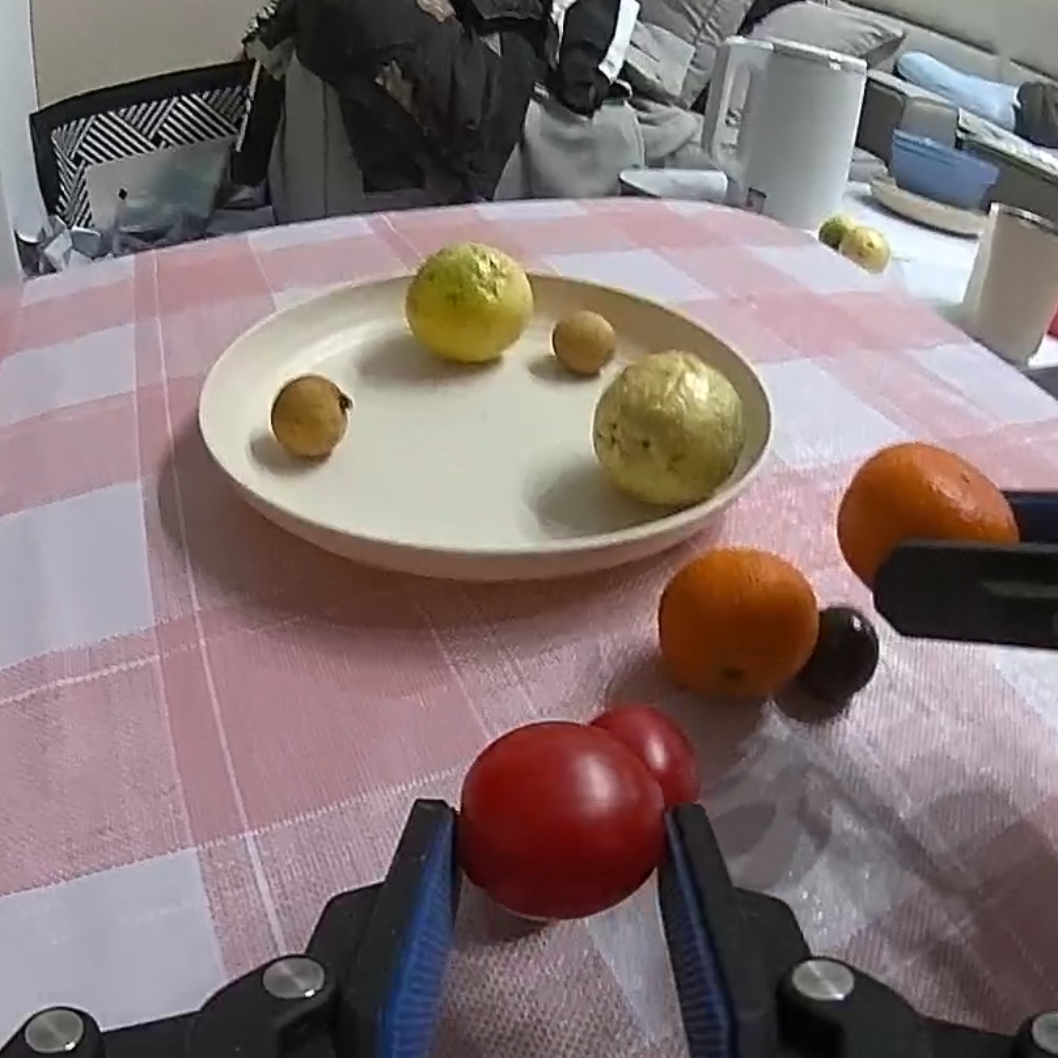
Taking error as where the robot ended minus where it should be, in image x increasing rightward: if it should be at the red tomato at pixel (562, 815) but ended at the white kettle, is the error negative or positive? Positive.
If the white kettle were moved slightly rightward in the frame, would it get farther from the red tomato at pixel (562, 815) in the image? Yes.
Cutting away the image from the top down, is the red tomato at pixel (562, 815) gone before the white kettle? No.
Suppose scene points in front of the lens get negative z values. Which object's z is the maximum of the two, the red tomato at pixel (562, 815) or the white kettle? The red tomato.
